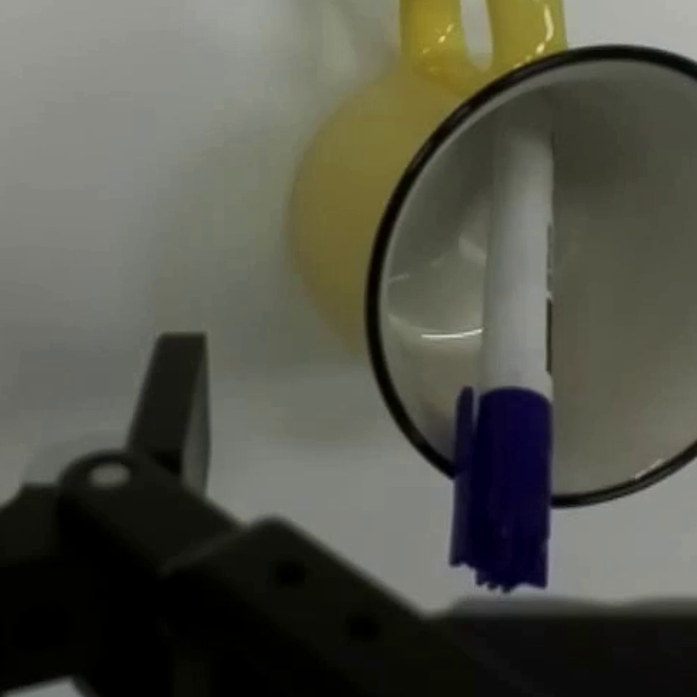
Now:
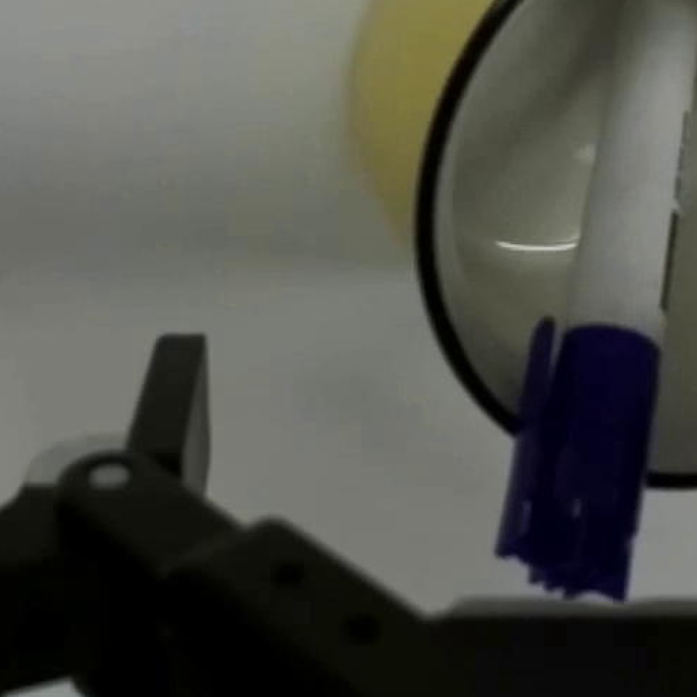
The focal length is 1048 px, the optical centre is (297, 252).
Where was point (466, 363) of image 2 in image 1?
[409, 423]
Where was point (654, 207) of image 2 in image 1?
[534, 298]
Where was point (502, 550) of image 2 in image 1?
[454, 560]
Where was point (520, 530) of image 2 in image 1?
[466, 545]
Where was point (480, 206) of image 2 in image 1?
[406, 304]
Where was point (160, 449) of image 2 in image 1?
on the gripper
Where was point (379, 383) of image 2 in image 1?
[332, 463]
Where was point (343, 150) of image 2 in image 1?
[288, 273]
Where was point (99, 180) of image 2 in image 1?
[91, 316]
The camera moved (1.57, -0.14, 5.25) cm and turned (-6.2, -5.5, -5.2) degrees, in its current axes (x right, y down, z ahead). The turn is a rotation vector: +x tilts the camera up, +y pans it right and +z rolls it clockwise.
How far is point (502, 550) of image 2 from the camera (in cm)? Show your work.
In image 1: (454, 560)
Lens distortion: small
Without the rotation = (454, 560) rotated by (6.2, 5.5, 5.2) degrees = (530, 462)
Disparity in y = 462 - 550 = -88 px
Pixels from centre = 462 - 252 = 210 px
Depth = (focal length * move down - pixels from centre * move ahead) / disparity = (1048 * (-0.14) - 210 * 5.25) / (-88) = (-146.72 - 1102.5) / (-88) = -1249.22 / (-88) = 14.2 cm
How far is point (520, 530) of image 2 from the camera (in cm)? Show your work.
In image 1: (466, 545)
Lens distortion: small
Without the rotation = (466, 545) rotated by (6.2, 5.5, 5.2) degrees = (543, 449)
Disparity in y = 449 - 530 = -81 px
Pixels from centre = 449 - 252 = 197 px
Depth = (focal length * move down - pixels from centre * move ahead) / disparity = (1048 * (-0.14) - 197 * 5.25) / (-81) = (-146.72 - 1034.25) / (-81) = -1180.97 / (-81) = 14.6 cm
